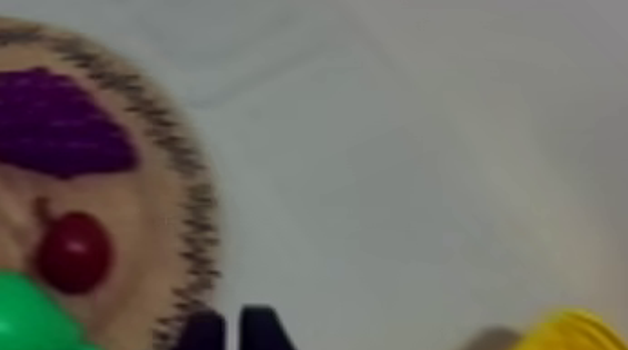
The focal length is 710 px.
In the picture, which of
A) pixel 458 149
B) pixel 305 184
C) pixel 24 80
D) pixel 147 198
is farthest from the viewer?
pixel 458 149

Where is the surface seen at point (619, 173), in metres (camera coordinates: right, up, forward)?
(0.256, 0.003, 0.552)

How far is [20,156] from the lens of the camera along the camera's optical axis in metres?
0.420

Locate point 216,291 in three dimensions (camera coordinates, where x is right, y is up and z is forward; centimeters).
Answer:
(-6.4, -7.7, 45.9)

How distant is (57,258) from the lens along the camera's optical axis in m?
0.390

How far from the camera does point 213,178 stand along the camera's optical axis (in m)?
0.484

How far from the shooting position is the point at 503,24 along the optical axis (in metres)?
0.572

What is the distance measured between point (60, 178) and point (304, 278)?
0.595 ft

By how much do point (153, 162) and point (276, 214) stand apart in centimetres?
9.7

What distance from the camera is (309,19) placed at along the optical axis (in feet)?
2.030

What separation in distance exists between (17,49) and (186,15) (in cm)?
14.5

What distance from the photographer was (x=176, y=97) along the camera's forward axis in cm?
51.9

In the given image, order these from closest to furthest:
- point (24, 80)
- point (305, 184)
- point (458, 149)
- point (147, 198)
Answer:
1. point (24, 80)
2. point (147, 198)
3. point (305, 184)
4. point (458, 149)

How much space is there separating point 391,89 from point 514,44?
11.8 centimetres

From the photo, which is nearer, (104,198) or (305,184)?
(104,198)

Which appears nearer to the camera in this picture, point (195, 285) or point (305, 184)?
point (195, 285)

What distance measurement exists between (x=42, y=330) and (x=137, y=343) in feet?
0.237

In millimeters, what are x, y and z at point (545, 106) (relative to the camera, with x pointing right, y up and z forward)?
(196, 59, 574)

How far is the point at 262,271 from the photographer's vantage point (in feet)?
1.584

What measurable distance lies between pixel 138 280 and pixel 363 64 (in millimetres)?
294

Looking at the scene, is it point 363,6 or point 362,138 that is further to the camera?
point 363,6

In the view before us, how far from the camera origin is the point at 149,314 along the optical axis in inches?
16.67

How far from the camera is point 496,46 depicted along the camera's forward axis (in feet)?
1.908
